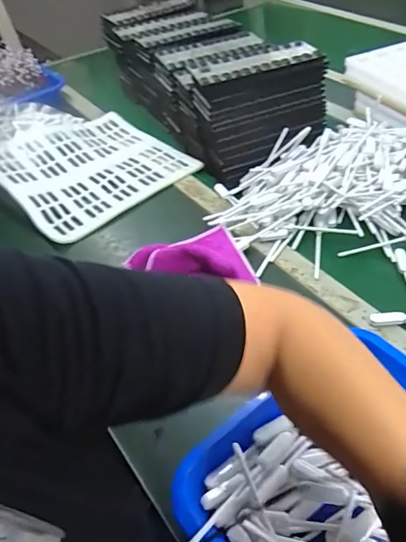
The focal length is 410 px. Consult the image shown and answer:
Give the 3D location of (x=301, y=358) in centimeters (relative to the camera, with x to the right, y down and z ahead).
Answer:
(6.7, 5.9, 26.4)

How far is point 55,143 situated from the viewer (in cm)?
85.0

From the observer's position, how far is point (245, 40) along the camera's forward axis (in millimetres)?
772

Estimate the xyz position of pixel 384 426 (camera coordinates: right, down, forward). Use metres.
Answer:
(0.107, 0.092, 0.221)

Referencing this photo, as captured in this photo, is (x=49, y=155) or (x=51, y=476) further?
(x=49, y=155)

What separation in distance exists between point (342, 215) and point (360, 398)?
1.485 ft

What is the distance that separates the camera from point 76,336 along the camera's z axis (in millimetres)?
223

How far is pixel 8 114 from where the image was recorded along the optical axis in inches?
36.52

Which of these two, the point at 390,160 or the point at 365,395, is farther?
the point at 390,160

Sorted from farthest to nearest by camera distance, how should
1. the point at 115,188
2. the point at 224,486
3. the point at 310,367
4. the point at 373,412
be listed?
the point at 115,188
the point at 224,486
the point at 310,367
the point at 373,412

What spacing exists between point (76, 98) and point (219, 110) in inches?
22.16

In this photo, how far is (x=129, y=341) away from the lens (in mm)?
231

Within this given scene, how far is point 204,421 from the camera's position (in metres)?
0.441

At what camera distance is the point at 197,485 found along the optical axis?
36.7 cm

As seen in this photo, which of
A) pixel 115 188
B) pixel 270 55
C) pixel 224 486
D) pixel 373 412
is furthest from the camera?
pixel 115 188

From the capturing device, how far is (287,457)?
376mm

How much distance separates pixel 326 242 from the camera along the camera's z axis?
59.6cm

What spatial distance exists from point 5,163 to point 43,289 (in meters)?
0.653

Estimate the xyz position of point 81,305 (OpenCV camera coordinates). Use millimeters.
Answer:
(-63, 19, 229)

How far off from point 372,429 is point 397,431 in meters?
0.014

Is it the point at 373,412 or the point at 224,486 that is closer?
the point at 373,412

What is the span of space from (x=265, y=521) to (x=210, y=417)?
0.431 feet

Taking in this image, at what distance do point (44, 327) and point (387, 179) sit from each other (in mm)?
577
